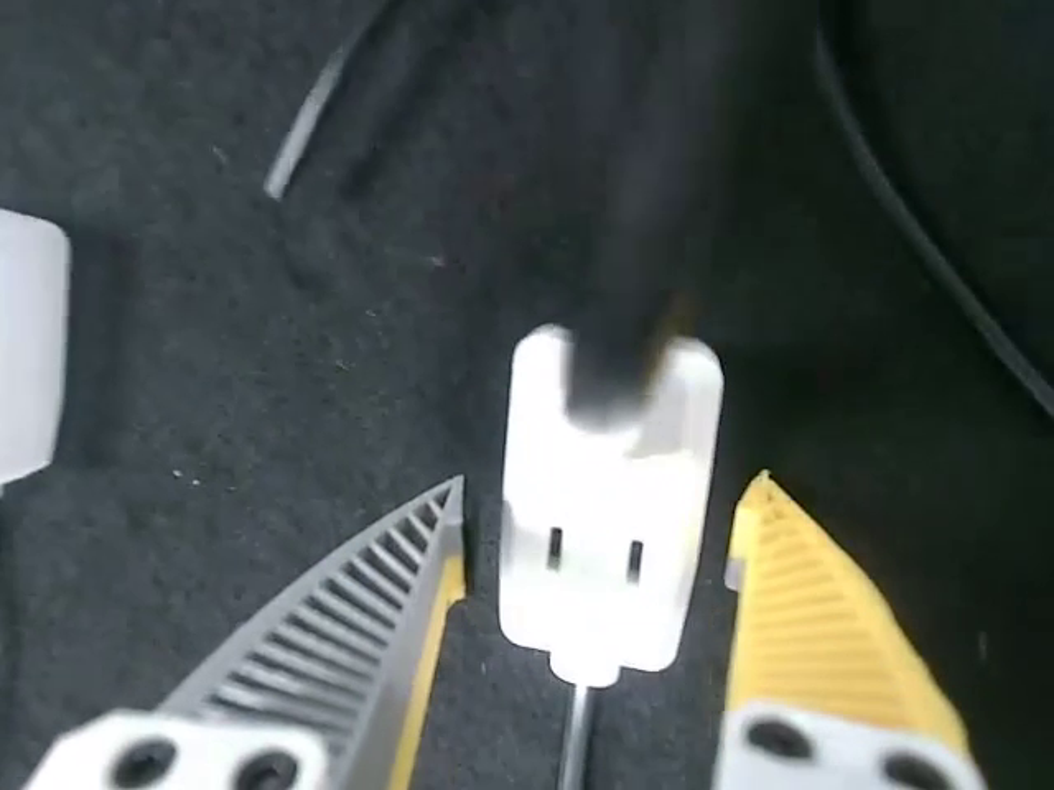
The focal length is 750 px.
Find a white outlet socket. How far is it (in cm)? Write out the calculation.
Pixel: (601, 545)
Opposite edges: (505, 500), (701, 518)
Apparent span = √((701 − 505)² + (518 − 500)²) = 197 px
Physical span ≈ 2.9 cm
Depth = focal length × physical span / apparent span = 750 × 2.9 / 197 = 11.0 cm
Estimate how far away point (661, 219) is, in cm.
12.2
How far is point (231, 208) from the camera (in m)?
0.14
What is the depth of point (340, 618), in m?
0.09
